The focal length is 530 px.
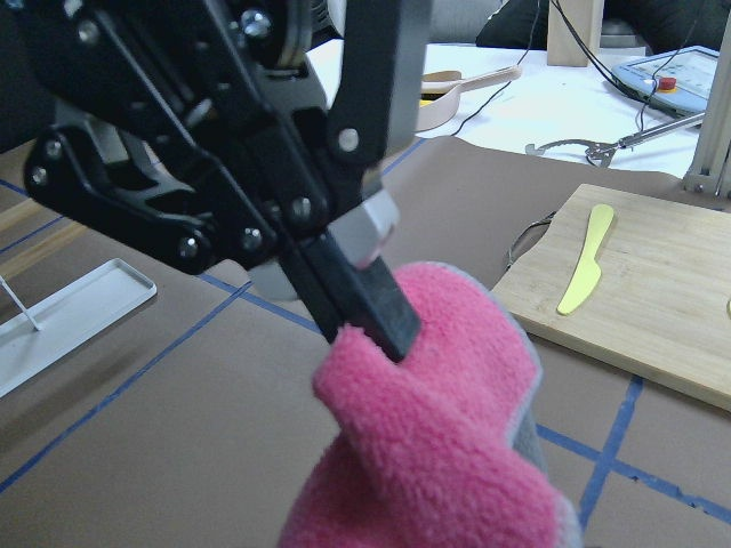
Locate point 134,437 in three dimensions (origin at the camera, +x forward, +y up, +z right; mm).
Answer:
(461, -145, -203)

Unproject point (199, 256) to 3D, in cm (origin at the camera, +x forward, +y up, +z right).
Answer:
(16.2, 0.5, -5.1)

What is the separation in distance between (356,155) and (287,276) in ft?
0.141

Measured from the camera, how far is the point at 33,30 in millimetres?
144

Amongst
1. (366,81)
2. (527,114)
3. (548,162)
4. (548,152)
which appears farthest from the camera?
(527,114)

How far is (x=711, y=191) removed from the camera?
58.8cm

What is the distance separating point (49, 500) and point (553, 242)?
516mm

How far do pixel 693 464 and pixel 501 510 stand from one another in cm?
31.7

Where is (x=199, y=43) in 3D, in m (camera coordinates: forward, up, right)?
(0.135, 0.059, -0.043)

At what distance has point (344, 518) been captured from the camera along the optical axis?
0.144 m

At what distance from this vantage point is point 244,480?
0.412 meters

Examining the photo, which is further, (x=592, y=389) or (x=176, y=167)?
(x=592, y=389)

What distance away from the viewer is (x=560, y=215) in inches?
23.10

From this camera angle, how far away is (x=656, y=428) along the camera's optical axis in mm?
390

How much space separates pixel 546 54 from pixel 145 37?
52.56 inches

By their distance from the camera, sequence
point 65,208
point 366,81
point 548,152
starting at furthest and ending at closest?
point 548,152 → point 65,208 → point 366,81

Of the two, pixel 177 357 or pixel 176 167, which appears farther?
pixel 177 357

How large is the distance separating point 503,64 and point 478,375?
1256mm

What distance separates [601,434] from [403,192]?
0.408 m

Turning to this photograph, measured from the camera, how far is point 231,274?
0.626m

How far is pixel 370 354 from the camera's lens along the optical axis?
15.0 cm

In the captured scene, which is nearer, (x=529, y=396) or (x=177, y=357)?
(x=529, y=396)

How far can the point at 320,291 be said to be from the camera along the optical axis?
6.11 inches
